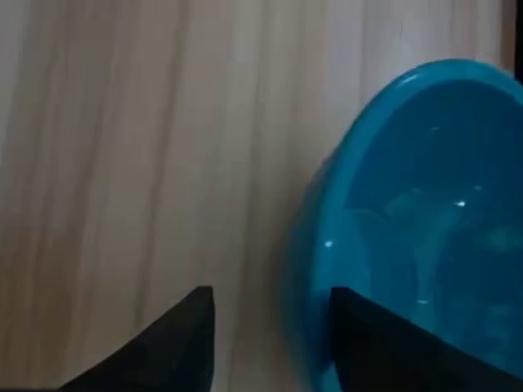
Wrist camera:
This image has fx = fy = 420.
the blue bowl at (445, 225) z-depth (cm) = 16.9
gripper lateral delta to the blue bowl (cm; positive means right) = 7.7
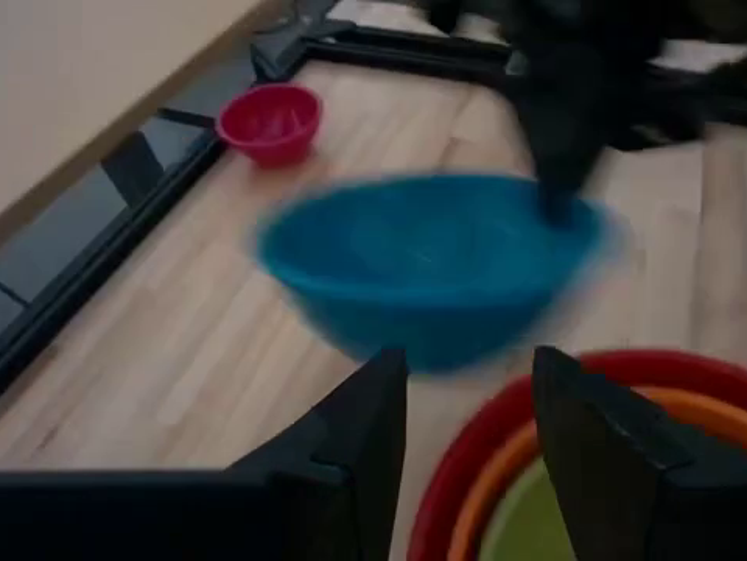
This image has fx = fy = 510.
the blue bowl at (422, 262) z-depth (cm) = 26.1
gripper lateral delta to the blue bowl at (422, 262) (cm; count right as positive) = -1.7
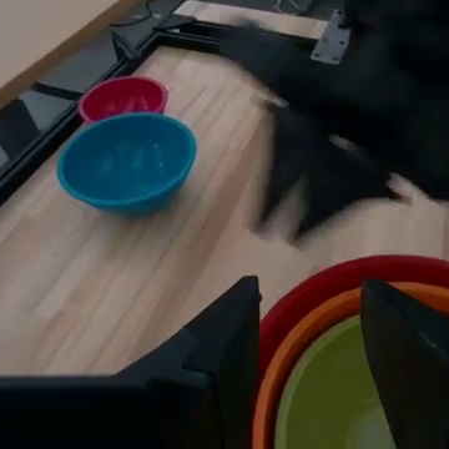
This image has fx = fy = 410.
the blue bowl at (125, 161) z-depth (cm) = 49.5
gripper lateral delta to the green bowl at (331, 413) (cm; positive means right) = 2.4
